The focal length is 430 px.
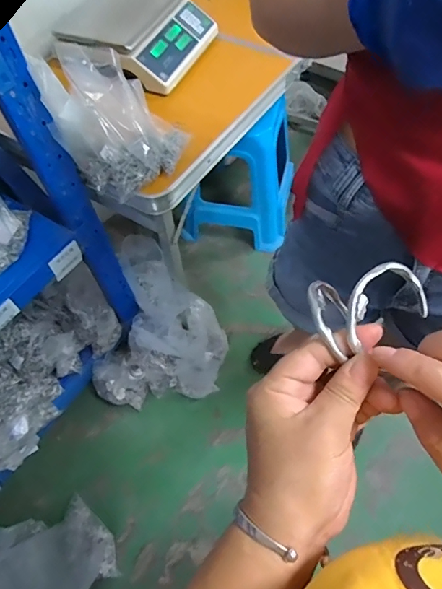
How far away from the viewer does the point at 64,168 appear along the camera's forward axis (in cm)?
88.0

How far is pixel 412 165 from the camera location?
428 millimetres

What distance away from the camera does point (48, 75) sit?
0.731 metres

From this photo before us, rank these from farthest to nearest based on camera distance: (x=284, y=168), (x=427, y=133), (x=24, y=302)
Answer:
(x=284, y=168) → (x=24, y=302) → (x=427, y=133)

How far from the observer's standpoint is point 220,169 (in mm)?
1844

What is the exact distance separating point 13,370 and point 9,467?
254mm

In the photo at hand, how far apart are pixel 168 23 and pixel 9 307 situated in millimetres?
791

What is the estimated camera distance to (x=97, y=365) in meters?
1.286

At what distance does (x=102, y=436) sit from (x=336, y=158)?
1117 millimetres

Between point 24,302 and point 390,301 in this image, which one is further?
point 24,302

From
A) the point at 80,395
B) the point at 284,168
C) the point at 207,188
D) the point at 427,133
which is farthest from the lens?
the point at 207,188

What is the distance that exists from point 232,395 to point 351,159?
97.3cm

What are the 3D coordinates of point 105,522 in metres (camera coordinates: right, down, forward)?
(-0.319, 0.628, 1.176)

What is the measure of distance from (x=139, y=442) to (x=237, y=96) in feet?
3.293

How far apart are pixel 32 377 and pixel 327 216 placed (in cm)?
99.3

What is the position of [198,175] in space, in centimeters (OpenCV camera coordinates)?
(-4.8, -26.1, 93.4)

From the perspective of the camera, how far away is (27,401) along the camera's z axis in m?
1.172

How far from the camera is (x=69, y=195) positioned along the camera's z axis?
910 mm

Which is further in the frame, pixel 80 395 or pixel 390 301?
pixel 80 395

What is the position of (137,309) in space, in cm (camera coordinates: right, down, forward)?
(-25.3, 4.5, 129.6)

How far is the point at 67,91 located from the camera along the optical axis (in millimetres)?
803

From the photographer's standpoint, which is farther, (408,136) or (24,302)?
(24,302)

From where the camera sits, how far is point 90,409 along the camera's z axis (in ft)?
4.308
